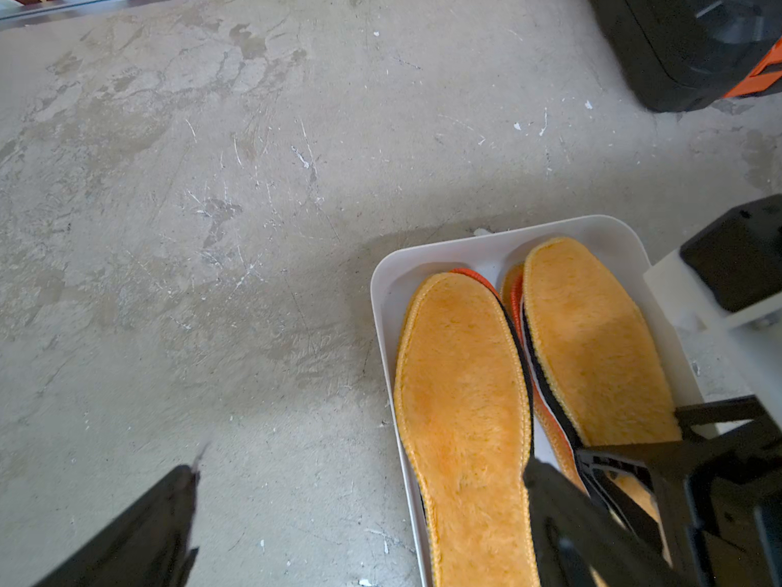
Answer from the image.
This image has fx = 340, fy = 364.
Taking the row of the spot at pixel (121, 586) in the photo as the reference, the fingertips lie above it.
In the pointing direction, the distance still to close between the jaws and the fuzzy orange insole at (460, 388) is 10 cm.
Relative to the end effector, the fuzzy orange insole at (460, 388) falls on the right.
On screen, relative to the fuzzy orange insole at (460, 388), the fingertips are lower.
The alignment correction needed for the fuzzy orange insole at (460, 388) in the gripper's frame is 6 cm right and 6 cm down.
